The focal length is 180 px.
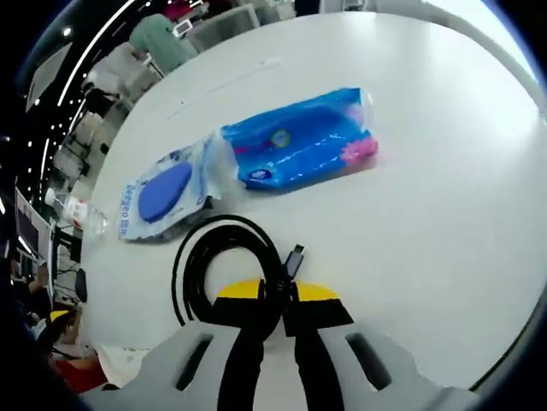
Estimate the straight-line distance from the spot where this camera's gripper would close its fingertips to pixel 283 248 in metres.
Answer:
0.02

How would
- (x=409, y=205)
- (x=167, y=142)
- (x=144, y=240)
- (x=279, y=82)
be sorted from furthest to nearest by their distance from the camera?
(x=167, y=142), (x=279, y=82), (x=144, y=240), (x=409, y=205)

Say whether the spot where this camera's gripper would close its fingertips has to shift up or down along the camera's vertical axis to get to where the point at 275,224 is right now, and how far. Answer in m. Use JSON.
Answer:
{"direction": "up", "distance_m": 0.037}

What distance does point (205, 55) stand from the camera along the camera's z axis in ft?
1.79

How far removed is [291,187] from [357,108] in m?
0.10

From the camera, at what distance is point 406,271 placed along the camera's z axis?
10.1cm

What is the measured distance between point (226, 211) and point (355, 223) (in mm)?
115

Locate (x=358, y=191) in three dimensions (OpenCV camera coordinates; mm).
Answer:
(66, -9, 138)

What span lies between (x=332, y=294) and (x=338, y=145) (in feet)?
0.38

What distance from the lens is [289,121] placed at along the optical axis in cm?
14.8

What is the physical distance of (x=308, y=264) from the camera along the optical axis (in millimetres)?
128

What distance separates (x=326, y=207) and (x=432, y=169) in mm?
111

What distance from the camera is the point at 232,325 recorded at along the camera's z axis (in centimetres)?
6.2

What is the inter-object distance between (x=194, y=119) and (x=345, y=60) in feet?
0.94

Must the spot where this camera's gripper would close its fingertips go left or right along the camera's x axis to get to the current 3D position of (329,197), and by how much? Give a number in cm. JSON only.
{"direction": "right", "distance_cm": 3.1}

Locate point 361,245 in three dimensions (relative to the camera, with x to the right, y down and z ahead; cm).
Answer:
(6.2, 3.1, 12.1)

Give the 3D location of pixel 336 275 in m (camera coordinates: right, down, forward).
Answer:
(0.042, 0.052, 0.118)

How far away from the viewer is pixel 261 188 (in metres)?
0.16

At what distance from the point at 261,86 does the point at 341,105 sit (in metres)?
0.17

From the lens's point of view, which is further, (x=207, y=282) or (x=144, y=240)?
(x=144, y=240)

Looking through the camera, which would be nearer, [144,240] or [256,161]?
[256,161]

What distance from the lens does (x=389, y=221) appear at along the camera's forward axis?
0.12 meters

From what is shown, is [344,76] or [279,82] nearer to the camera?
[344,76]

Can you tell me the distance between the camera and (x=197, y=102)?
11.93 inches

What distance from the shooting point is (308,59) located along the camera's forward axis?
254 mm

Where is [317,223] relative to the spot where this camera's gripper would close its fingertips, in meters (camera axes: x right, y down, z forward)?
(0.020, -0.039, 0.011)

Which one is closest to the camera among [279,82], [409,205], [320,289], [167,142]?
[320,289]
